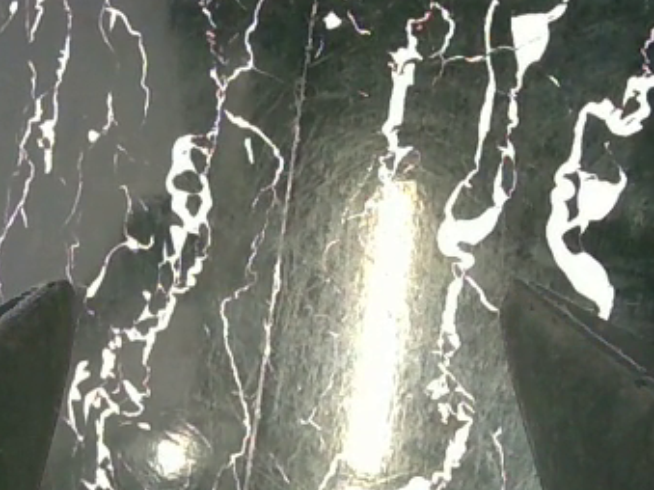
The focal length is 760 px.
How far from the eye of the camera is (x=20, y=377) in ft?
0.394

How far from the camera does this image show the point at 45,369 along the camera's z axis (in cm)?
13.2

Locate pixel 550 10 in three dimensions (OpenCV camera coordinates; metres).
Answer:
(0.079, -0.083, 0.266)

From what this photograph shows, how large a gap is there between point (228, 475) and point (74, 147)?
0.570ft

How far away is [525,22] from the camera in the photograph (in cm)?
27.0

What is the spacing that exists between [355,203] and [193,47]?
0.348ft

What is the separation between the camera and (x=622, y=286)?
262 millimetres

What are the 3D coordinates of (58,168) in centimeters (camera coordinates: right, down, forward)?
(-13.5, -3.8, 37.4)

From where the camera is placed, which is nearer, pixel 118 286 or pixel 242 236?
pixel 242 236

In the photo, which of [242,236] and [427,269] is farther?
[242,236]

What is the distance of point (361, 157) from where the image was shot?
301mm

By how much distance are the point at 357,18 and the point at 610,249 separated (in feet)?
0.428

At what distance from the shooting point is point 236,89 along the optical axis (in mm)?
326

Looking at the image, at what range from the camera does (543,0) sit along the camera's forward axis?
267 millimetres

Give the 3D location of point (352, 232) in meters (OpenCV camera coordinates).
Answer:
(0.010, -0.005, 0.305)

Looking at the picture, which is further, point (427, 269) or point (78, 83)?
point (78, 83)

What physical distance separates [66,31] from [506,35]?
21.9cm

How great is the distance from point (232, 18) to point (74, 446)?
0.224 m

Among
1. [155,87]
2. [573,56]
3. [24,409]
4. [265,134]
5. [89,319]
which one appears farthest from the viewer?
[89,319]

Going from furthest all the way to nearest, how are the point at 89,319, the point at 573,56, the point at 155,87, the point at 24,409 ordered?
the point at 89,319 > the point at 155,87 > the point at 573,56 > the point at 24,409

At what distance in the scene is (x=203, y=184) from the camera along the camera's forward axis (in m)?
0.336

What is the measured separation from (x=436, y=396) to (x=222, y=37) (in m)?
0.176

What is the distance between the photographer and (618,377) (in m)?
0.101
